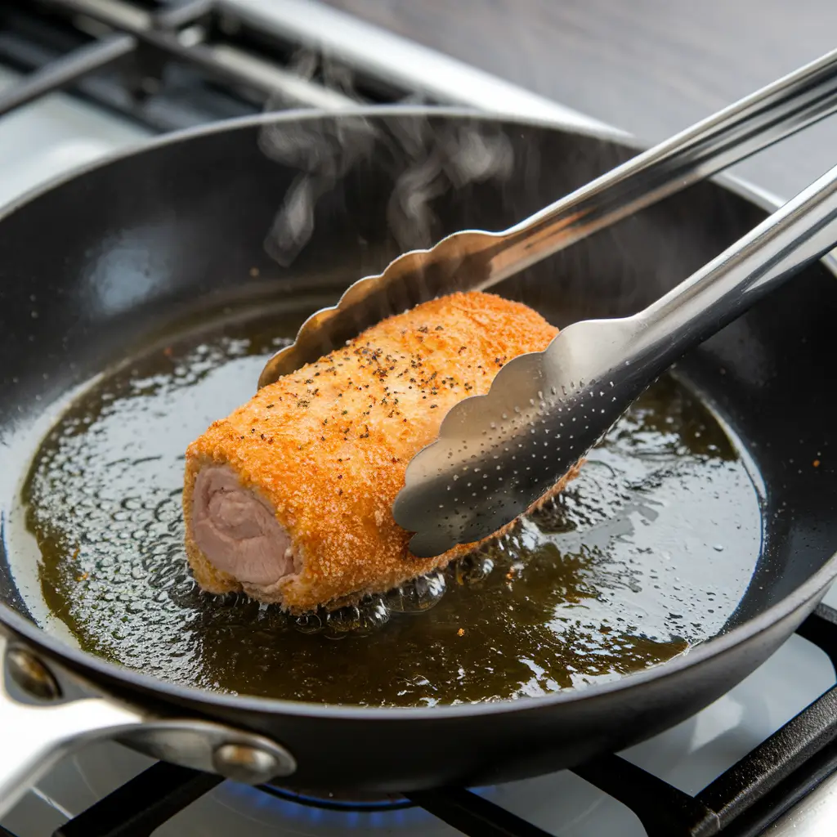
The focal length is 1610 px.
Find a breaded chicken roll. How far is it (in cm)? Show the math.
Pixel: (341, 457)
Edge pixels: (203, 588), (504, 300)
Span in pixels = sqrt((504 - 203)^2 + (588 - 300)^2) = 417 px
Real span: about 11.0 cm
Depth = focal length * real span / span in pixels = 1610 * 11.0 / 417 = 42.5 cm
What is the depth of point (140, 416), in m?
0.486
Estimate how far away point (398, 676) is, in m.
0.414
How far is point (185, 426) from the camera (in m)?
0.483
